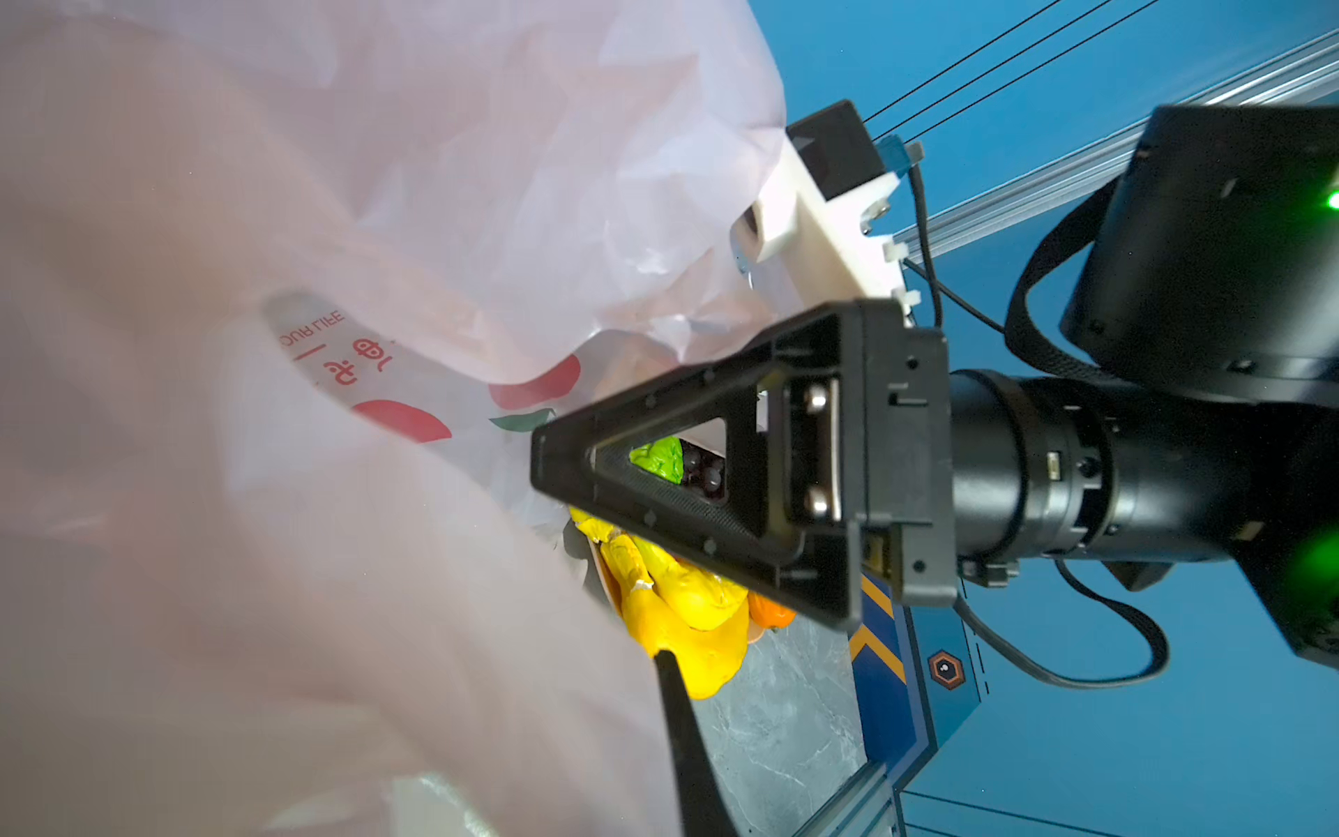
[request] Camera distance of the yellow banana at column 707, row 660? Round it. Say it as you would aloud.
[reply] Twenty-seven centimetres.
